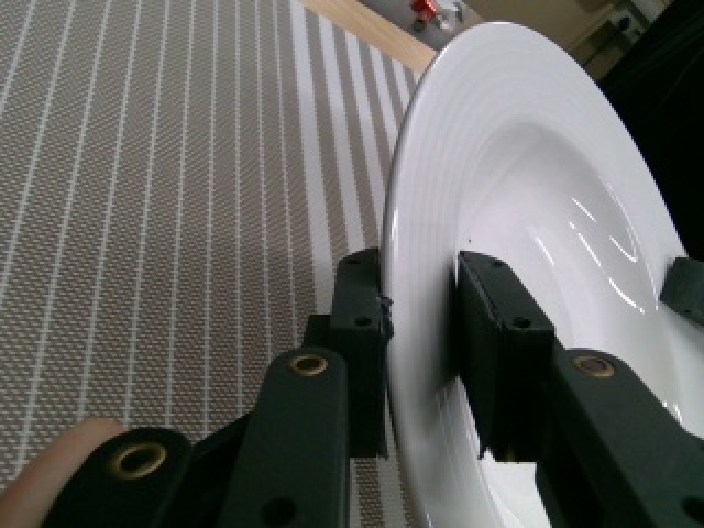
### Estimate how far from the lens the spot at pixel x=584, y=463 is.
6.0 cm

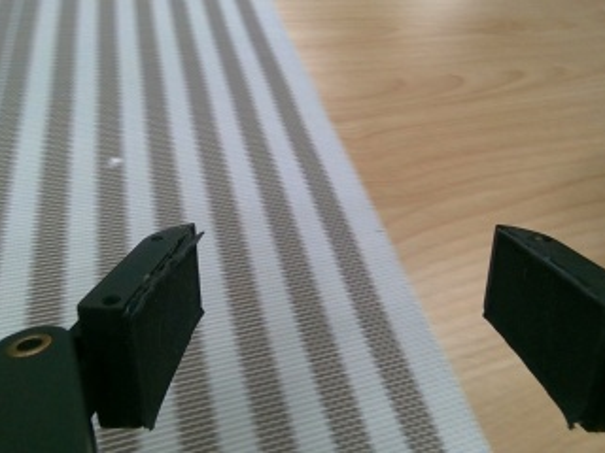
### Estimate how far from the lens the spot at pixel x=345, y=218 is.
18.2 cm

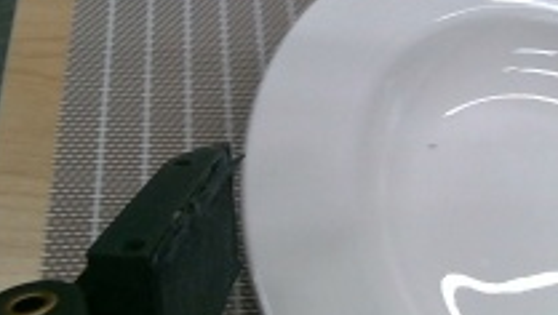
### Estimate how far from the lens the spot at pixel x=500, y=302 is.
16.9 cm

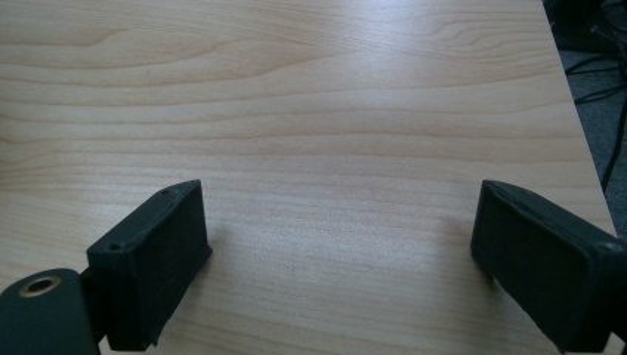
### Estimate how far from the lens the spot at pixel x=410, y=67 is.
13.9 cm

